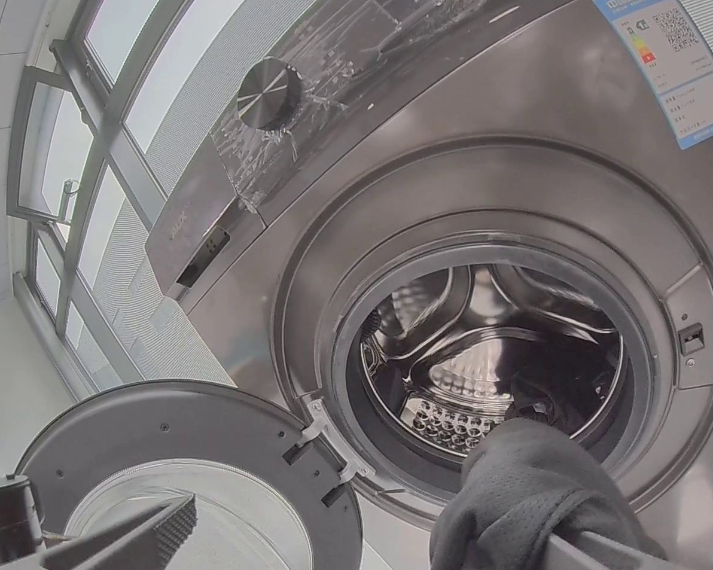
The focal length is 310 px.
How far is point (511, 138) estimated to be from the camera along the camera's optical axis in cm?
18.9

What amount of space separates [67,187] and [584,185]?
99.34 inches

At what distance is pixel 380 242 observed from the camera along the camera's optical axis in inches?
10.18

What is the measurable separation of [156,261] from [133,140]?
1.522 meters

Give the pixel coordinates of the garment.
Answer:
[498,506]

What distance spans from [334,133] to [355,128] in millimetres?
16

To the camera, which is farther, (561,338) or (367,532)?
(561,338)

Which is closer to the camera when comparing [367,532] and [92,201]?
[367,532]

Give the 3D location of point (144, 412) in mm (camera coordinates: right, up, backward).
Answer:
(-213, -122, -251)

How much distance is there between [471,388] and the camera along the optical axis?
1.887 feet

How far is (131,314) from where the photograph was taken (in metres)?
1.845

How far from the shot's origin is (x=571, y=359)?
18.42 inches

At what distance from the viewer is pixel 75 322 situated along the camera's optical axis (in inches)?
94.37

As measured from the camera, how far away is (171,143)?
1268mm

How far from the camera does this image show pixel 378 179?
0.770 feet

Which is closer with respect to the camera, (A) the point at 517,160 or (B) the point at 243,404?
(A) the point at 517,160

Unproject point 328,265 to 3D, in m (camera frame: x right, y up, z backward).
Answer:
(-0.026, 0.018, -0.284)

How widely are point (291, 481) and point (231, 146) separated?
0.354 metres
